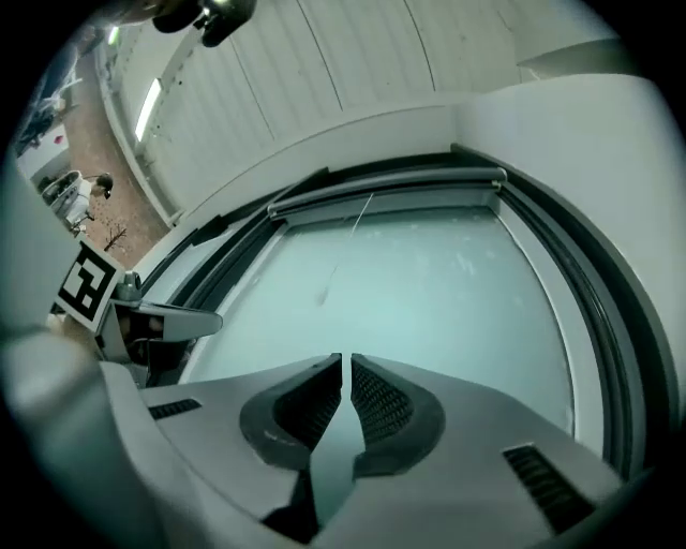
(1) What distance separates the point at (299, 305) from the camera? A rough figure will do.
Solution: 33 cm
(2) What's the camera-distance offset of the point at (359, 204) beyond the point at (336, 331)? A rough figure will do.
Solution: 21 cm
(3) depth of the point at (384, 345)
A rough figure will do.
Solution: 22 cm
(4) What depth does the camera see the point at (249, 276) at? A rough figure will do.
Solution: 48 cm
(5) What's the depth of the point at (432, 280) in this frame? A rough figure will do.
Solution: 27 cm
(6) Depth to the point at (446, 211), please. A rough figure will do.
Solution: 40 cm
